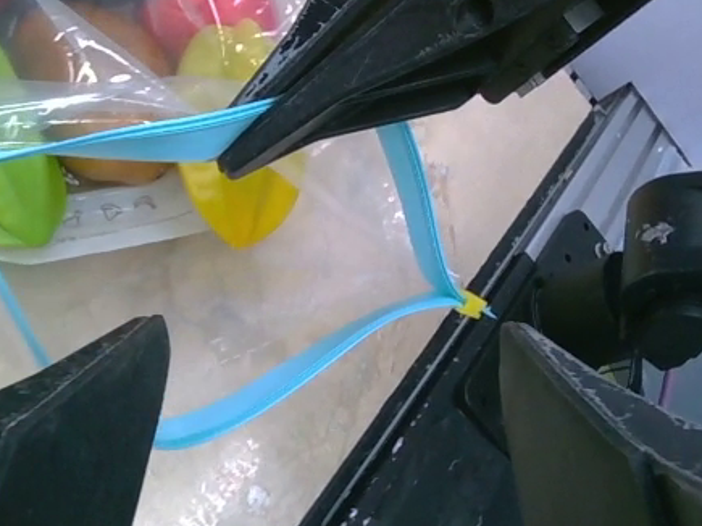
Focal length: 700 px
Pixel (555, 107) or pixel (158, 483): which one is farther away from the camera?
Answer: pixel (555, 107)
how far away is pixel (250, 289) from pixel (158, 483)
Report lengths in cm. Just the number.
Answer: 9.9
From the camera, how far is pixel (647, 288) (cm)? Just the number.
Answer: 34.6
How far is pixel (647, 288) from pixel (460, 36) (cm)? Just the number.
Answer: 24.1
